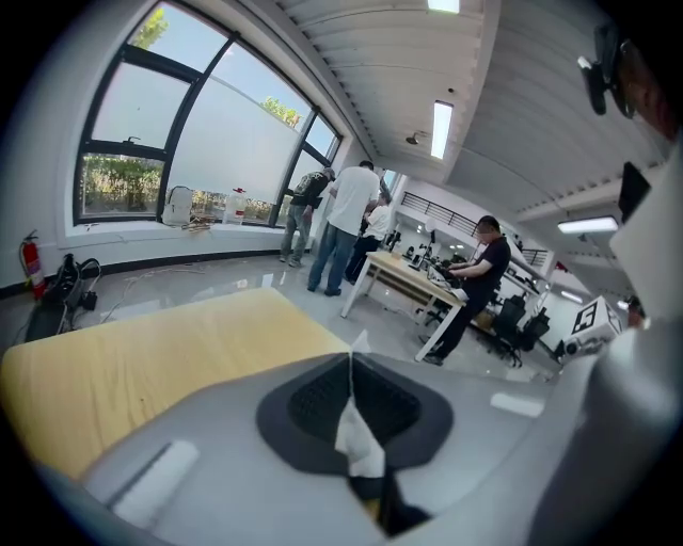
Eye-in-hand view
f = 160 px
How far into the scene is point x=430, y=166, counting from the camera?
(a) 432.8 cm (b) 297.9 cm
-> b
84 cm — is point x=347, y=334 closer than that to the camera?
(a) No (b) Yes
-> a
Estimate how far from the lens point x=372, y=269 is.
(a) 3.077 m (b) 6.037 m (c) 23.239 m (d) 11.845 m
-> a
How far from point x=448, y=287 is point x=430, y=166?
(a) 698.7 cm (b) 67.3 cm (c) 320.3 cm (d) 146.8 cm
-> c
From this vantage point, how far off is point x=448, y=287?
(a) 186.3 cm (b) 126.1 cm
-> b
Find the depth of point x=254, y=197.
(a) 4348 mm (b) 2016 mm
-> b
